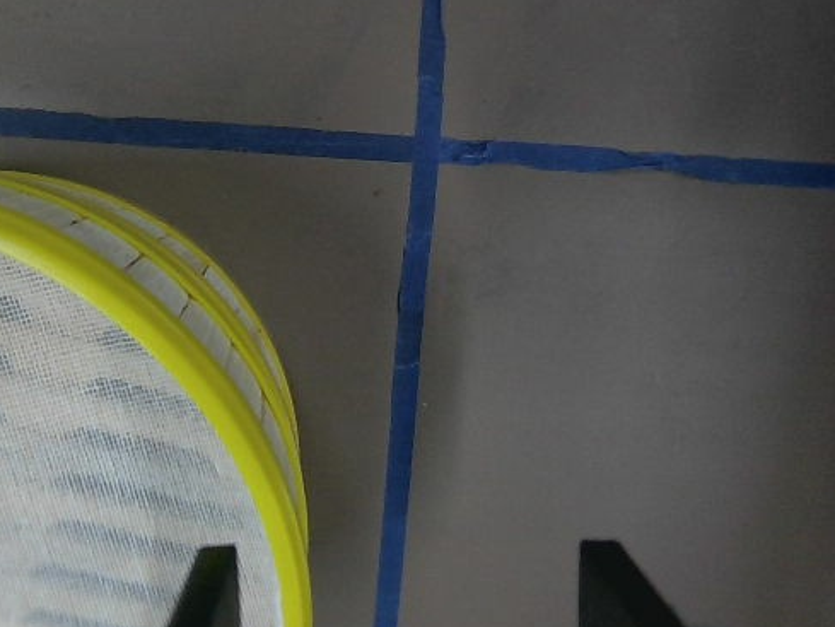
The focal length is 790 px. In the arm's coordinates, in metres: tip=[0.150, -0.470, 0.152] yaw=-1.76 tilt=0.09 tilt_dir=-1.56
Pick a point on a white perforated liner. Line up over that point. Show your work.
White perforated liner: at (14, 486)
Spot straight below the gripper: (342, 404)
Gap right in the image ≈ -0.099 m
Gap up in the image ≈ 0.001 m
Image right, in the arm's axes = (cos(yaw), sin(yaw)) = (cos(-1.76), sin(-1.76)) = (-0.188, -0.982)
Image up, in the arm's axes = (-sin(yaw), cos(yaw)) = (0.982, -0.188)
Move = gap right × image right + gap up × image up = -0.099 × (-0.188, -0.982) + 0.001 × (0.982, -0.188) = (0.020, 0.097) m
Goal = tip + move = (0.150, -0.470) + (0.020, 0.097) = (0.170, -0.373) m
Distance to move = √(0.020² + 0.097²) = 0.099 m
Lined up already (within 0.02 m)? 0.099 ≥ 0.02, so no
